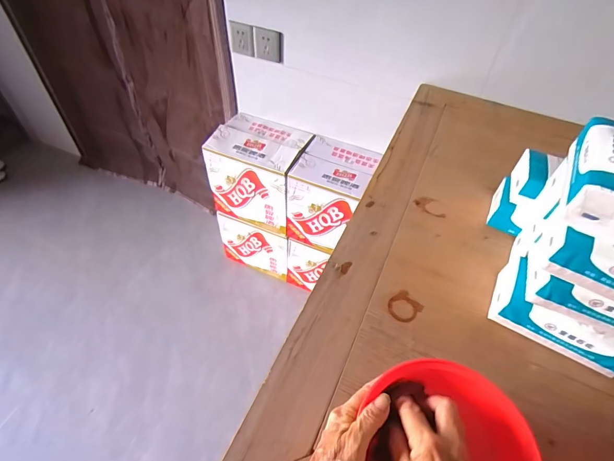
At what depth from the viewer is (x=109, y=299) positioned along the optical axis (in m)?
1.475

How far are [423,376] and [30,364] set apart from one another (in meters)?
1.428

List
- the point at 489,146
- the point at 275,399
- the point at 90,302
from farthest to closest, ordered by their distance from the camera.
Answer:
the point at 90,302
the point at 489,146
the point at 275,399

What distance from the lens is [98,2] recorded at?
1.278 m

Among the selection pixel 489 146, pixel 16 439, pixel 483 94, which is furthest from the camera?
pixel 16 439

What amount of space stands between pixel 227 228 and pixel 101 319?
59.9cm

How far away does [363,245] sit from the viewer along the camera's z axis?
572mm

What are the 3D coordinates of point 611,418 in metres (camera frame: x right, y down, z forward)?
(0.365, 0.225, 0.425)

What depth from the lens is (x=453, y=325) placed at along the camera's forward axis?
19.43 inches

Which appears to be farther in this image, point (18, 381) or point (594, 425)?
point (18, 381)

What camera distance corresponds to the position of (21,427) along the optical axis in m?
1.115

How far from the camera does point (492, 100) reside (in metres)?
0.878

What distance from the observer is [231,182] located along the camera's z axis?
1213 millimetres

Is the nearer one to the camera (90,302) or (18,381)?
(18,381)

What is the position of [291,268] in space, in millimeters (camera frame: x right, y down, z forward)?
(-62, 152, 1422)

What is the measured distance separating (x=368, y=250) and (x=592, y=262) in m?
0.280

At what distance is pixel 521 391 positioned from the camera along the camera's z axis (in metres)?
0.440

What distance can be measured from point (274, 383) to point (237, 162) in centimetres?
82.0

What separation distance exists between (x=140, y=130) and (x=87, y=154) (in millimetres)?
454

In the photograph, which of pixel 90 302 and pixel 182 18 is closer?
pixel 182 18

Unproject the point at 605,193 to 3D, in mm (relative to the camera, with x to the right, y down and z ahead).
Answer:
(290, -36, 343)

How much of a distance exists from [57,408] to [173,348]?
0.384 m

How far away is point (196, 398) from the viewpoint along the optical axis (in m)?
1.221
